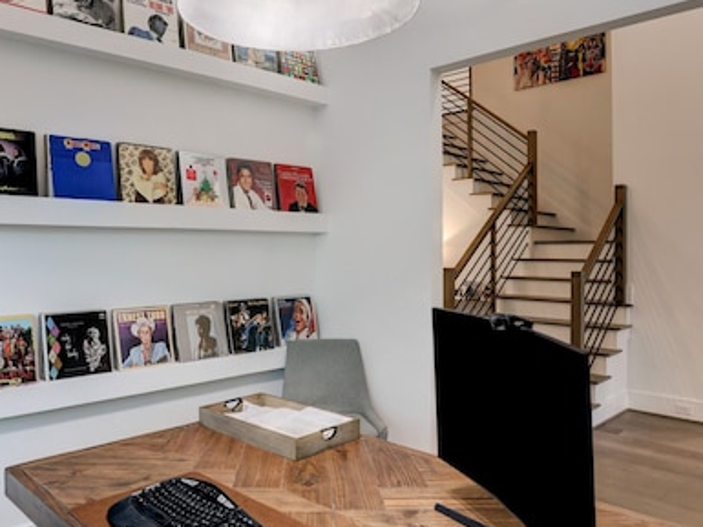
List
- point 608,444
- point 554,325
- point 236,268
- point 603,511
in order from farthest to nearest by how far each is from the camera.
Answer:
point 554,325 > point 608,444 > point 236,268 > point 603,511

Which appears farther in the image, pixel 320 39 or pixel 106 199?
pixel 106 199

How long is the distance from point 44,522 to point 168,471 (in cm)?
33

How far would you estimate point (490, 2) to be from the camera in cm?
281

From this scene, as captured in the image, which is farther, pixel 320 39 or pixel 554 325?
pixel 554 325

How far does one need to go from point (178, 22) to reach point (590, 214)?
504cm

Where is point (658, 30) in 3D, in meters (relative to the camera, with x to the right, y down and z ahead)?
(2.53, -1.95, 5.05)

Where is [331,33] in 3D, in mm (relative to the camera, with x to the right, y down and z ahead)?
(-61, -626, 1565)

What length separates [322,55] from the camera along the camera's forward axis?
3.62 m

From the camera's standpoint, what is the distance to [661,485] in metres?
3.51

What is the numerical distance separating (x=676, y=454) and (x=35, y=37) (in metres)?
4.48

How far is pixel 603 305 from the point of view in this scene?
5223 millimetres

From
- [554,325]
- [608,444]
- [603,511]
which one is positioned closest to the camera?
[603,511]

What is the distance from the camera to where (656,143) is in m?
5.07

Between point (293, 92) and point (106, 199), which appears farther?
point (293, 92)

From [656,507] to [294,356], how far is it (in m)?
2.09

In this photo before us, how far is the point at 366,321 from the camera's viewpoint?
3.39 metres

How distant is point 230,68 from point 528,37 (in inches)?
58.6

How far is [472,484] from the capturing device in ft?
5.03

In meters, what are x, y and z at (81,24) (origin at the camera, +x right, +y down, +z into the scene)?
(-1.21, -1.07, 2.47)

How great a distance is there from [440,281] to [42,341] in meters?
2.00

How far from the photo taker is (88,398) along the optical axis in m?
2.48

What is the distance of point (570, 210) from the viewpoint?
6663mm
